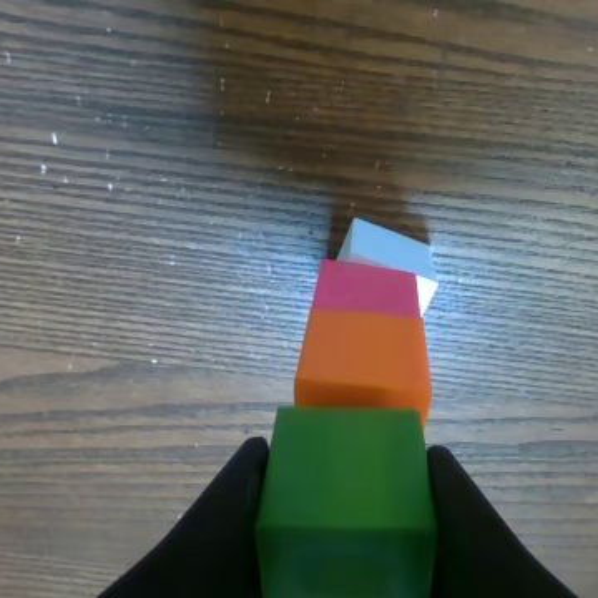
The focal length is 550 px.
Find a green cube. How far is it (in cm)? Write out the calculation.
Position in the image: (348, 532)
Opposite edges: (261, 502), (432, 502)
Span in pixels = 432 - 261 = 171 px
Actual span ~ 2.6 cm
Depth = focal length * actual span / span in pixels = 550 * 2.6 / 171 = 8.4 cm
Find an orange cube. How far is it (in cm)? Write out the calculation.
Position in the image: (366, 364)
Opposite edges: (301, 354), (429, 371)
Span in pixels = sqrt((429 - 301)**2 + (371 - 354)**2) = 129 px
Actual span ~ 2.7 cm
Depth = focal length * actual span / span in pixels = 550 * 2.7 / 129 = 11.5 cm
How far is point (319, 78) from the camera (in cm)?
14.9
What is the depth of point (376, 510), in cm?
8.1
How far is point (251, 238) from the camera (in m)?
0.173
